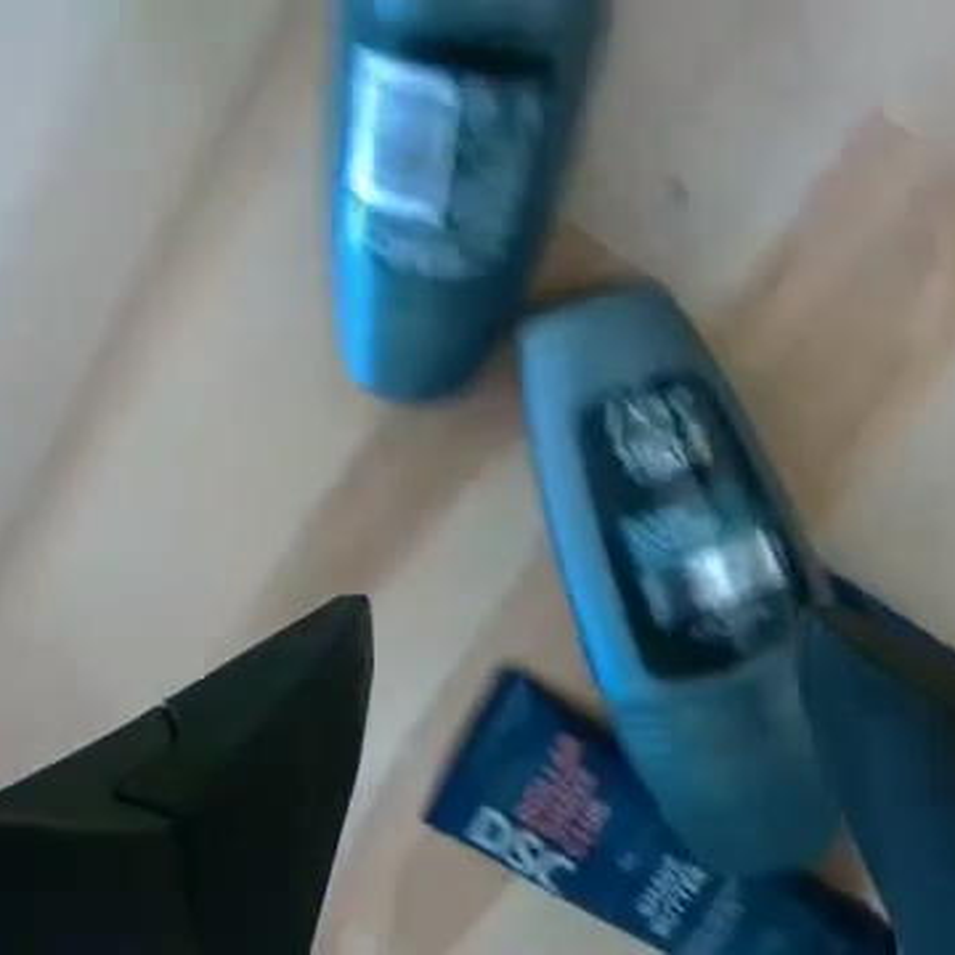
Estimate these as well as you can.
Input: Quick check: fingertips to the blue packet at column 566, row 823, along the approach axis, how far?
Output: 7.8 centimetres.
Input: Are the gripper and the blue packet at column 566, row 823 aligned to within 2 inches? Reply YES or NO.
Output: NO.
